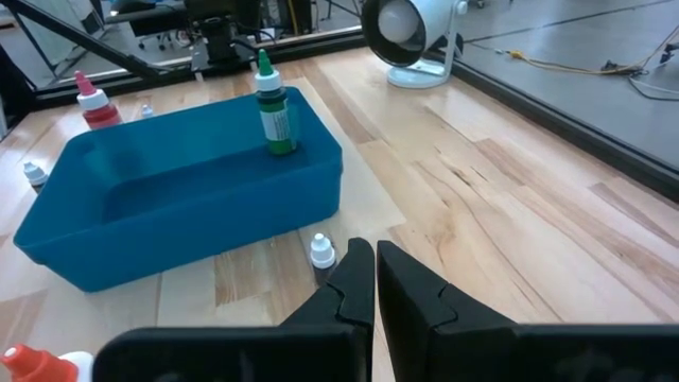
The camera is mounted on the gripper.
1. Does the red bottle at (102, 116) fail to be nearer the camera than the orange-capped food coloring bottle at (22, 362)?
Yes.
2. Suppose I mirror this picture across its vertical axis. Would the red bottle at (102, 116) then appear on the right or left?
Right.
3. If the photo is flipped horizontally, on which side of the green bottle at (272, 96) would the orange-capped food coloring bottle at (22, 362) appear: right or left?
Right.
4. Sweeping your gaze from the left side of the picture, which of the red bottle at (102, 116) or the green bottle at (272, 96) would you notice earlier?
The red bottle.
5. Counting everything to the gripper's right as seen by the camera, is the orange-capped food coloring bottle at (22, 362) one of the things counted?
No.
6. Would the camera flash's light be stronger by the time it reached the orange-capped food coloring bottle at (22, 362) than at the green bottle at (272, 96)?
Yes.
